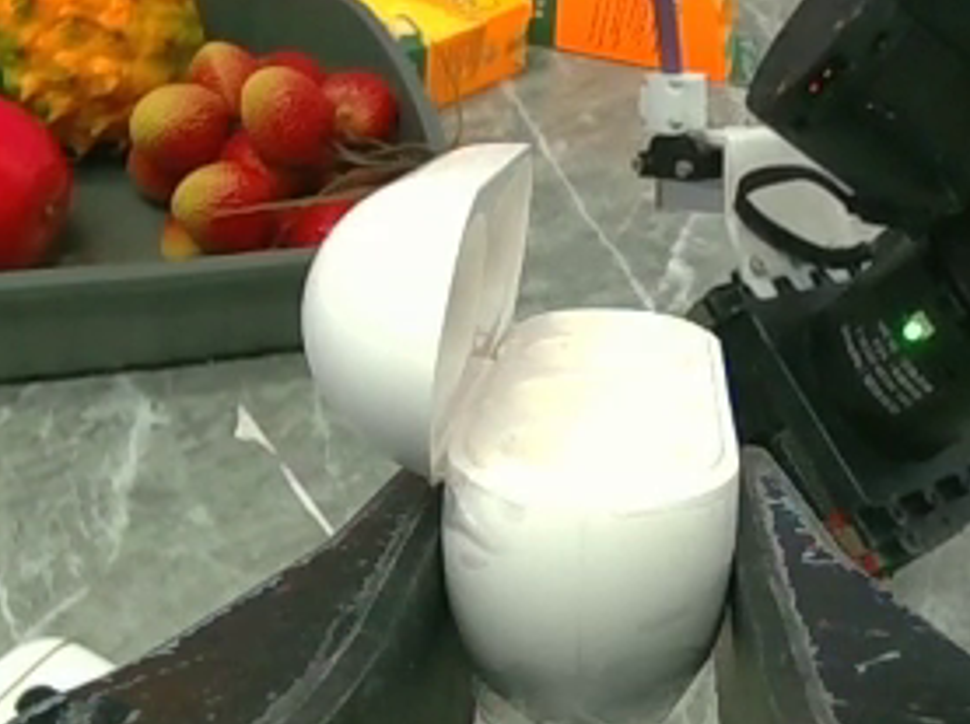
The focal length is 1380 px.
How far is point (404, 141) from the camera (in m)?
0.639
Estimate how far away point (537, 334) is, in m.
0.135
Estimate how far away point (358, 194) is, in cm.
56.9
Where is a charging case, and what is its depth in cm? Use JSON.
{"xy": [579, 438], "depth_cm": 11.2}
